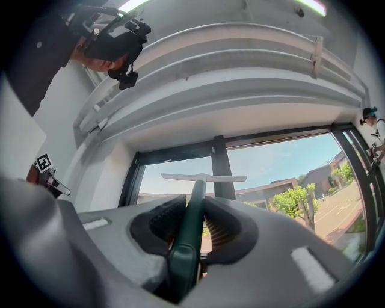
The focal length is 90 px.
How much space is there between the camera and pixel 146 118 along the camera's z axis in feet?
2.138

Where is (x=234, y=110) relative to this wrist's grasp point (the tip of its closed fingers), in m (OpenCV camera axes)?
(0.267, -0.333, 0.436)

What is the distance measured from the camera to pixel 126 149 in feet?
2.708

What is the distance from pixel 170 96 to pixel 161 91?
0.135 meters

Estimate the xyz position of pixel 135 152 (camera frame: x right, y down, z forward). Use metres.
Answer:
(-0.684, -0.004, 0.933)

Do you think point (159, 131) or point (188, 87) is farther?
point (159, 131)

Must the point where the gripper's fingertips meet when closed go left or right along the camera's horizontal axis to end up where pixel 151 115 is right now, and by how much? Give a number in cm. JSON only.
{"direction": "left", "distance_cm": 33.1}

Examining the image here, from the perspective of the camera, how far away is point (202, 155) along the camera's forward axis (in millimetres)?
715

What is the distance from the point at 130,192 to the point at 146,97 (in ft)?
2.763

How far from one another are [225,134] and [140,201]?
1010mm

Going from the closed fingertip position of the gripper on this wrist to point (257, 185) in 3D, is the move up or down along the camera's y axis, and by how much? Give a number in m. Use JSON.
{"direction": "down", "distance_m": 0.169}

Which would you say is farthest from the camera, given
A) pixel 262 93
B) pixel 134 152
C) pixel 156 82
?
pixel 134 152

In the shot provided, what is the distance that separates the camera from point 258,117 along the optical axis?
0.565 meters

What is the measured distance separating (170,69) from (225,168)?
763mm

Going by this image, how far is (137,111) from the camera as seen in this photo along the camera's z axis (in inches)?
24.17

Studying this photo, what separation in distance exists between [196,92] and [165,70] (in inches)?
11.22

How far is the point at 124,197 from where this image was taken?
2.123 ft

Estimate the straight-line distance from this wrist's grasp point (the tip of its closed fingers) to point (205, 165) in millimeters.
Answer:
677

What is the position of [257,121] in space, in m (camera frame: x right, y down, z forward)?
(0.474, -0.241, 0.595)

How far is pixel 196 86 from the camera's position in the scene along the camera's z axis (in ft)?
1.648

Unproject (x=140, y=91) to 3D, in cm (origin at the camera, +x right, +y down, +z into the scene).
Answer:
(-45.1, -50.2, 59.9)

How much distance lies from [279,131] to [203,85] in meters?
0.766

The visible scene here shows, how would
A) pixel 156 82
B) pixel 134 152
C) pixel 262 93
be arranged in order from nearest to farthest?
pixel 262 93
pixel 156 82
pixel 134 152

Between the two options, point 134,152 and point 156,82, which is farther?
point 134,152

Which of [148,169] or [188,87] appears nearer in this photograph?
[188,87]

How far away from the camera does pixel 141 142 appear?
0.802 m

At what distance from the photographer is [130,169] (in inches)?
31.98
